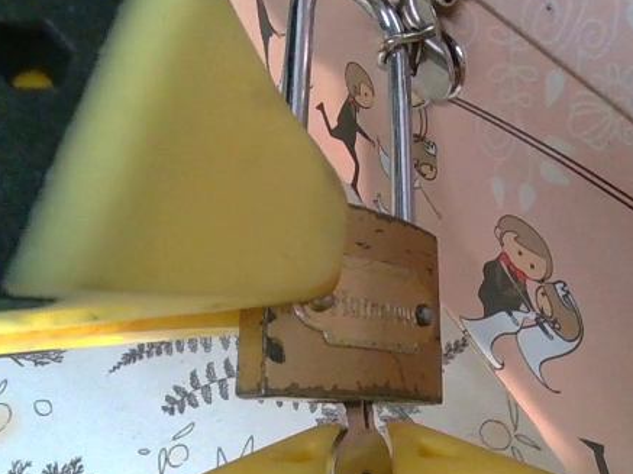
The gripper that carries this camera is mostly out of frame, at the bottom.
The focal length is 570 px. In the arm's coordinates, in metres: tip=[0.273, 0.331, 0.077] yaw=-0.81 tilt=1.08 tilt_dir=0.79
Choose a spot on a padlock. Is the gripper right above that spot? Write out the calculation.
Padlock: at (362, 342)
Where the gripper would land: (366, 452)
Gap right in the picture: about 0.001 m
Gap up in the picture: about 0.006 m
Picture right, in the arm's axes = (cos(yaw), sin(yaw)) = (cos(-0.81), sin(-0.81)) = (0.689, -0.724)
Picture up, in the arm's axes = (-sin(yaw), cos(yaw)) = (0.724, 0.689)
Move = gap right * picture right + gap up * picture up = 0.001 * (0.689, -0.724) + 0.006 * (0.724, 0.689) = (0.005, 0.003) m
New position = tip + move = (0.273, 0.331) + (0.005, 0.003) = (0.278, 0.334) m
Length of the move = sqrt(0.005^2 + 0.003^2) = 0.006 m
Lined up (within 0.02 m)? 0.006 < 0.02, so yes
